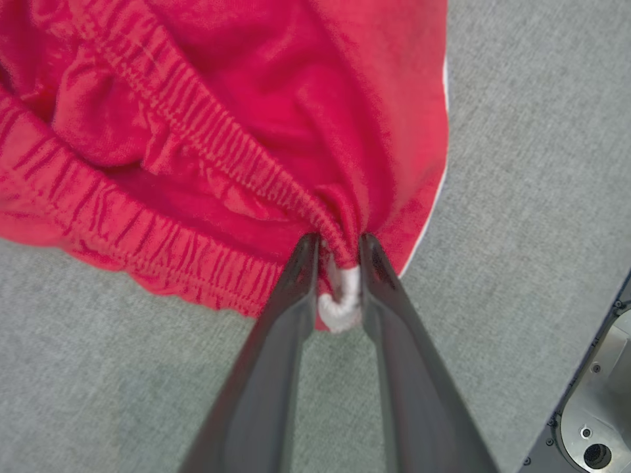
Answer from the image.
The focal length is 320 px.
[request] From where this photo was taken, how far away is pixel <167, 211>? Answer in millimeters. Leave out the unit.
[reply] 100
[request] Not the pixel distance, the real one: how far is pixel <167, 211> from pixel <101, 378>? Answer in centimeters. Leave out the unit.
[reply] 6.1
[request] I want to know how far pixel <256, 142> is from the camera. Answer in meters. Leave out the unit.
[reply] 0.093
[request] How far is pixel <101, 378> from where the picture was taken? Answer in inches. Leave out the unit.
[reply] 4.2
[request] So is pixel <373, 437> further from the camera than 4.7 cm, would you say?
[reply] Yes
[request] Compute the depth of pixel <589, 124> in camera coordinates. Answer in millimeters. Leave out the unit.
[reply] 112
